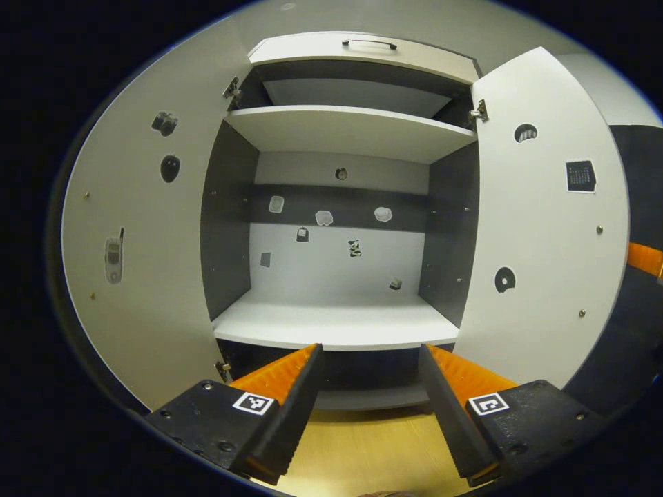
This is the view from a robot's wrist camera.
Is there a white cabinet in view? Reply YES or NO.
YES.
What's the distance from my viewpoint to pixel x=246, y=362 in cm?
45.7 cm.
